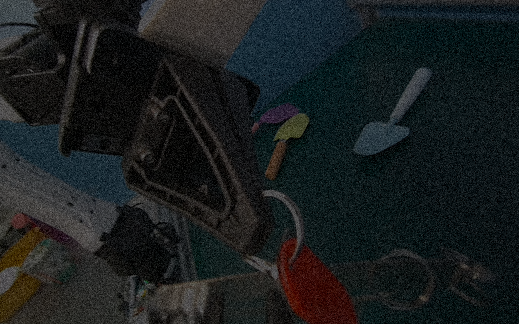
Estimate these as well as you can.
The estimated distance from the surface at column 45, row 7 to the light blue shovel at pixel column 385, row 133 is 46cm.
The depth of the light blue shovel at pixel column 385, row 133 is 45cm.
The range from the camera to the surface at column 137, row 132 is 12cm.
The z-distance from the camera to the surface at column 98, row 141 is 12cm.
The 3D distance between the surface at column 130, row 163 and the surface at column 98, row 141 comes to 2cm.
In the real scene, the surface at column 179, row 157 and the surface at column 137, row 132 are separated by 2cm, point to point.
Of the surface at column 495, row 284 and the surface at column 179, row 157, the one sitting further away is the surface at column 495, row 284.
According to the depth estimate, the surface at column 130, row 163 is 12cm from the camera.
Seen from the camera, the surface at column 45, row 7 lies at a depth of 14cm.
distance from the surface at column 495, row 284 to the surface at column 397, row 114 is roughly 27cm
